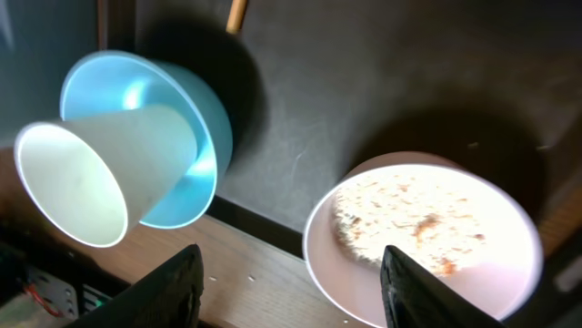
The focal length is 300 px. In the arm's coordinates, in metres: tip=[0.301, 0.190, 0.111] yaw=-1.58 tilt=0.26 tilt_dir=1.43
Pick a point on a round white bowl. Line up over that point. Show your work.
Round white bowl: at (496, 283)
Where the gripper would land: (335, 148)
Error right in the picture ~ 0.105 m
Error up in the picture ~ -0.066 m
Picture right, in the arm's axes = (cos(yaw), sin(yaw)) = (cos(-1.58), sin(-1.58)) = (-0.009, -1.000)
Picture up, in the arm's axes = (-sin(yaw), cos(yaw)) = (1.000, -0.009)
Move = error right * picture right + error up * picture up = 0.105 * (-0.009, -1.000) + (-0.066) * (1.000, -0.009) = (-0.067, -0.104) m
New position = tip + move = (0.301, 0.190) + (-0.067, -0.104) = (0.234, 0.086) m
Length of the move = sqrt((-0.067)**2 + (-0.104)**2) = 0.124 m
Lined up before the move (within 0.02 m)? 0.124 >= 0.02, so no
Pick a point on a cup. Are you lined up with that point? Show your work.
Cup: at (102, 163)
Where the gripper would land: (335, 148)
Error right in the picture ~ -0.107 m
Error up in the picture ~ 0.010 m (measured parallel to the ground, though from here the point appears below the landing spot)
Picture right, in the arm's axes = (cos(yaw), sin(yaw)) = (cos(-1.58), sin(-1.58)) = (-0.009, -1.000)
Picture up, in the arm's axes = (-sin(yaw), cos(yaw)) = (1.000, -0.009)
Move = error right * picture right + error up * picture up = -0.107 * (-0.009, -1.000) + 0.010 * (1.000, -0.009) = (0.011, 0.107) m
New position = tip + move = (0.301, 0.190) + (0.011, 0.107) = (0.312, 0.297) m
Length of the move = sqrt(0.011**2 + 0.107**2) = 0.108 m
Lined up (within 0.02 m)? 0.108 >= 0.02, so no
